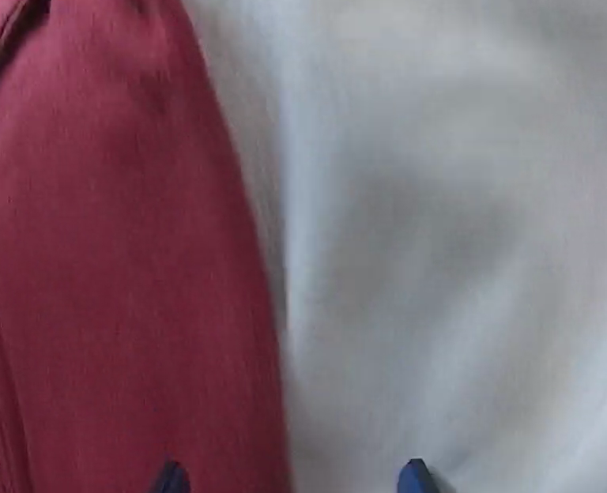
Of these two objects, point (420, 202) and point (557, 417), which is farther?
point (420, 202)

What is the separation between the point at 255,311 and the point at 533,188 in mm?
79

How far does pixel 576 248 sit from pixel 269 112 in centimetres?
8.2

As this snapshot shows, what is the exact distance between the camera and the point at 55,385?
20.7 cm

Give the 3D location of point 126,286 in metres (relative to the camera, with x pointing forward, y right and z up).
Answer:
(0.170, -0.065, -0.013)

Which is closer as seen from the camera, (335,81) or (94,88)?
(335,81)

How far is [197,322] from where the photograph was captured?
14.5cm

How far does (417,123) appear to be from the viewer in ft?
0.340

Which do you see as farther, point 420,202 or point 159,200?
point 159,200

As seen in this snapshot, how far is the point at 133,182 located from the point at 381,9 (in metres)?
0.104

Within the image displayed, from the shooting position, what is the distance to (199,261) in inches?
5.75

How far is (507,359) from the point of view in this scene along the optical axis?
0.090 m

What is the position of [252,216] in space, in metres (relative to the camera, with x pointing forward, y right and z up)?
(0.136, -0.014, 0.009)

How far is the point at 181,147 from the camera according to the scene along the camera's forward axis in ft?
0.500

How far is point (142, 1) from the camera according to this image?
164 millimetres

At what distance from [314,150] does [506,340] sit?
0.206 ft

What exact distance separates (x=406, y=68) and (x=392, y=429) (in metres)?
0.083

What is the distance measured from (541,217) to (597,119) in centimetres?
2.4

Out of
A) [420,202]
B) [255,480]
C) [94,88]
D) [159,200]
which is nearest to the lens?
[420,202]

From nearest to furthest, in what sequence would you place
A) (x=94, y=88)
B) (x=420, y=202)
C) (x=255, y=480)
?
1. (x=420, y=202)
2. (x=255, y=480)
3. (x=94, y=88)

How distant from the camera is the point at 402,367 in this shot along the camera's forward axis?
0.103 meters

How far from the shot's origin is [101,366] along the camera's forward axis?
0.180m

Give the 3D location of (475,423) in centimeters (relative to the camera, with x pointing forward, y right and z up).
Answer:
(9.3, 3.7, -3.6)
